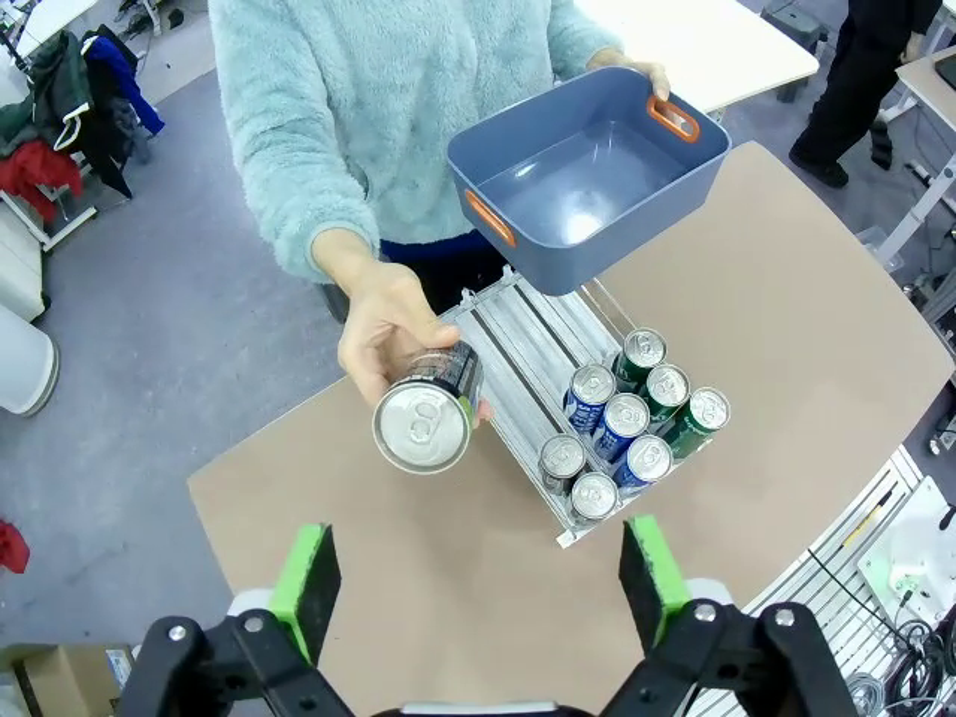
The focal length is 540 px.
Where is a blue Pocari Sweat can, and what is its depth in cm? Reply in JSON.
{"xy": [592, 389], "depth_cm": 59.8}
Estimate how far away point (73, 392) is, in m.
1.814
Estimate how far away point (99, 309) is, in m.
1.966
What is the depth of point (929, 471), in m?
1.437
